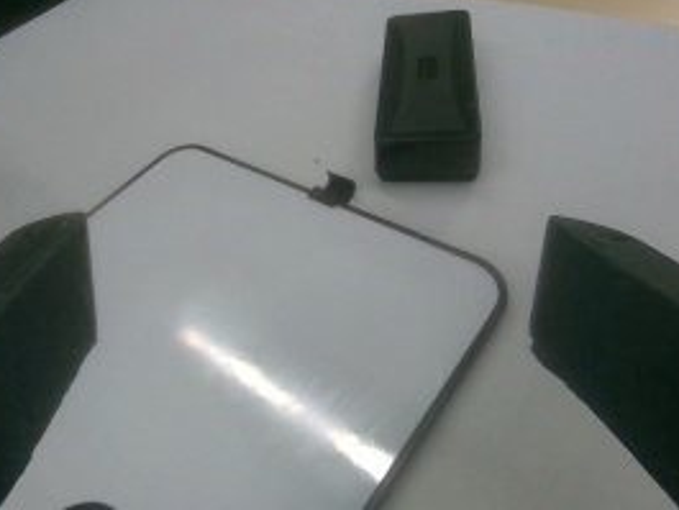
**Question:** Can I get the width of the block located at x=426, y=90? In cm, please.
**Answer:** About 5 centimetres, judging by the image.

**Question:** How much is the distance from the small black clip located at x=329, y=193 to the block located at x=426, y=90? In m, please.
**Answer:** Estimated: 0.07 metres.

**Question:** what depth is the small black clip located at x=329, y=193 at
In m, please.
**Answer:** 0.28 metres from the camera.

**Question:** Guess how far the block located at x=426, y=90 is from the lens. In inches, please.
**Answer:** It's about 11 inches away.

